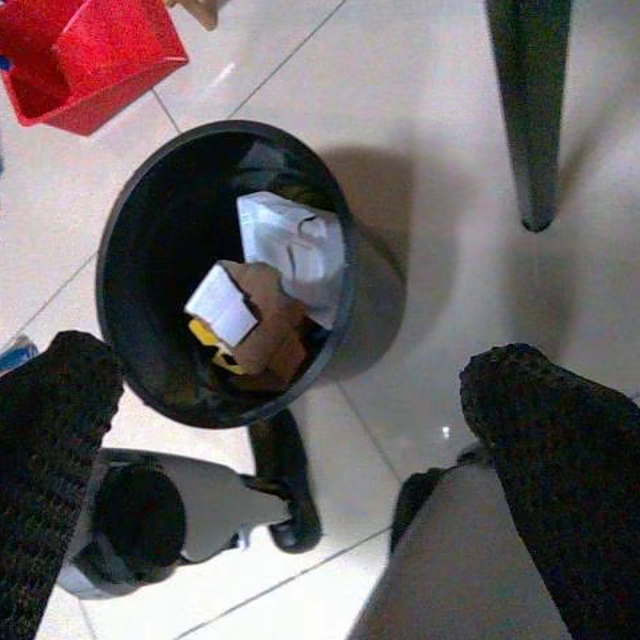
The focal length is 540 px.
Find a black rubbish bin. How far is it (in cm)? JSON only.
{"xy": [174, 219], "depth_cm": 55.0}
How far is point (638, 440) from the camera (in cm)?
6.6
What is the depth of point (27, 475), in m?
0.069
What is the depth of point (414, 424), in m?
0.612
